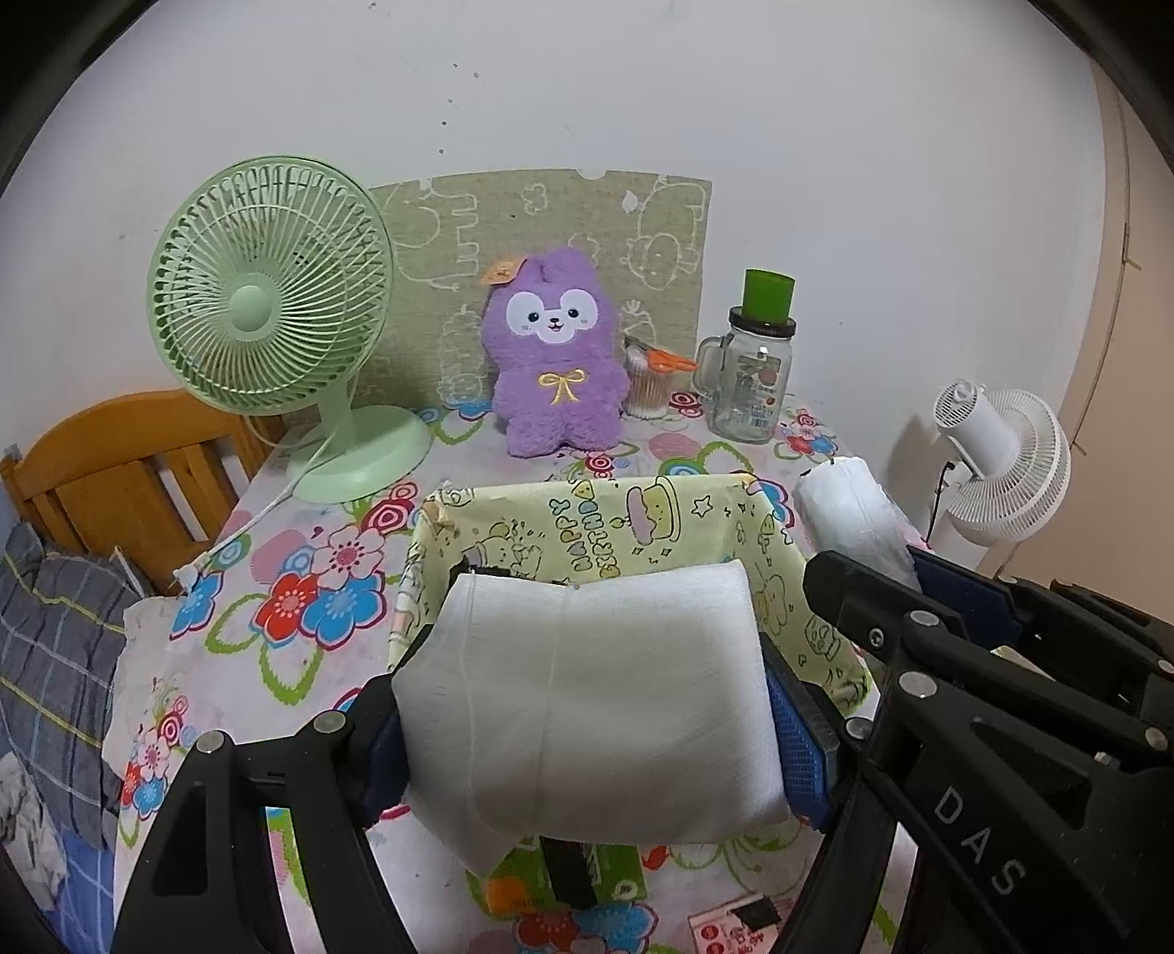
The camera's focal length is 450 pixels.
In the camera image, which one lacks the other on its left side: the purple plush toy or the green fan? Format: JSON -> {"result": "the green fan"}
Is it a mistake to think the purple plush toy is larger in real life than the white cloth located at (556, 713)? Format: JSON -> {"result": "no"}
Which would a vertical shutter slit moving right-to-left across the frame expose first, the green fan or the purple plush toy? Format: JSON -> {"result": "the purple plush toy"}
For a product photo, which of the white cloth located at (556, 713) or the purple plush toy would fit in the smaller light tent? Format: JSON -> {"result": "the white cloth"}
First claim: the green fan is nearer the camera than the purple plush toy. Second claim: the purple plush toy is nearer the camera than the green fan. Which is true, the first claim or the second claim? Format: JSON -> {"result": "the first claim"}
